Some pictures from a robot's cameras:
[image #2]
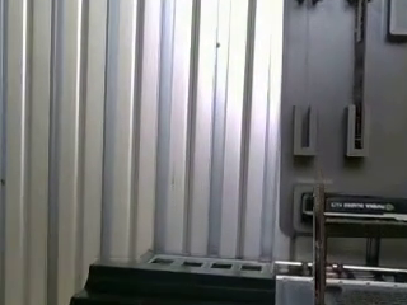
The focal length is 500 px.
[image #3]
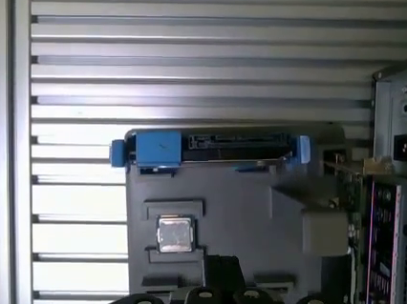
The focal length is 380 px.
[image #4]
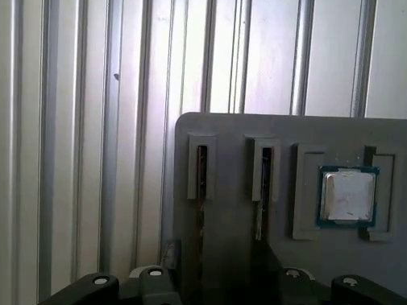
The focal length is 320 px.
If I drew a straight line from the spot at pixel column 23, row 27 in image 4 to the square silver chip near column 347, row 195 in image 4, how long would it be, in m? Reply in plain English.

Roughly 0.223 m.

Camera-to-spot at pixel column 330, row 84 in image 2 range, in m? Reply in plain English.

It's 0.353 m away.

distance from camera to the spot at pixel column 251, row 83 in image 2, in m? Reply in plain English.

I'd say 0.368 m.

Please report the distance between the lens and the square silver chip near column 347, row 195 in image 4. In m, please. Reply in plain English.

That's 0.189 m.

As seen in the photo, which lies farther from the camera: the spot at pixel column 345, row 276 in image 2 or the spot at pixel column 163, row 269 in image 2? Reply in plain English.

The spot at pixel column 345, row 276 in image 2 is deeper.

